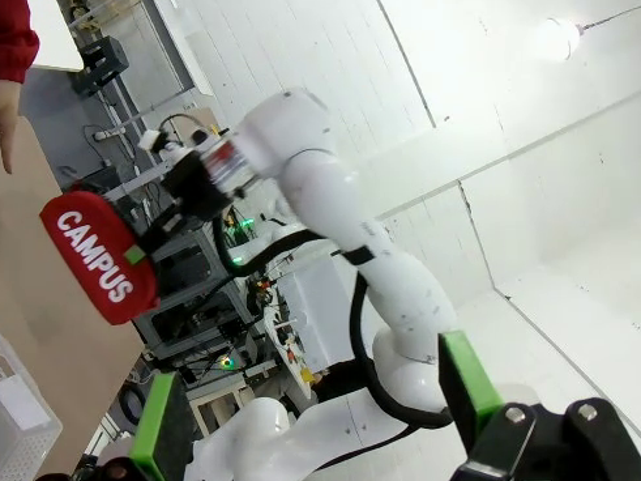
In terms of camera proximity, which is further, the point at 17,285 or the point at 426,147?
the point at 426,147

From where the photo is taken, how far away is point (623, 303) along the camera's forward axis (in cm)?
342.9

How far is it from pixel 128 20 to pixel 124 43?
0.767 ft

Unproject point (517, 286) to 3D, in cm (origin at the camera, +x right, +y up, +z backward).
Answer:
(197.8, -46.8, -445.8)

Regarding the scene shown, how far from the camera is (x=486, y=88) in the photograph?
3953mm

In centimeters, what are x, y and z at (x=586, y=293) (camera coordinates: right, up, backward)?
(241.1, -48.4, -380.4)

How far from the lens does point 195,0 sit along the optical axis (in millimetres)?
3770

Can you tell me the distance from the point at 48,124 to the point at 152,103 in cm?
141.7

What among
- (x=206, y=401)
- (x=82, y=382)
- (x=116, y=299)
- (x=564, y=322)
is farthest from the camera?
(x=564, y=322)

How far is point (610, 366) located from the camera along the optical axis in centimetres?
298.8

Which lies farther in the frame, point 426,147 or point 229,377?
point 426,147

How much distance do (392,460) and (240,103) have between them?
3183 mm

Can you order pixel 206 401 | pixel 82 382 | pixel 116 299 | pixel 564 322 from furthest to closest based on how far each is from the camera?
pixel 564 322 > pixel 206 401 > pixel 82 382 > pixel 116 299

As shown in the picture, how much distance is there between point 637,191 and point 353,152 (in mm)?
3090

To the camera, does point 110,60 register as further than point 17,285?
Yes

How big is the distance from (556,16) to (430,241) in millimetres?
2486

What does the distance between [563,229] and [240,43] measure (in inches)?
141.17

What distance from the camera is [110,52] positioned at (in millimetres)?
3219

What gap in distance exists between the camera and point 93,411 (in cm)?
82.1

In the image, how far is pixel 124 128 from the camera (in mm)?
3708

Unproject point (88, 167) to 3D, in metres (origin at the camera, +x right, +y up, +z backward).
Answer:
(-1.733, 0.539, -3.216)

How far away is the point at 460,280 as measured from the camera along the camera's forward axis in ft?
14.97

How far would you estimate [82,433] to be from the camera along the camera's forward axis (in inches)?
29.28
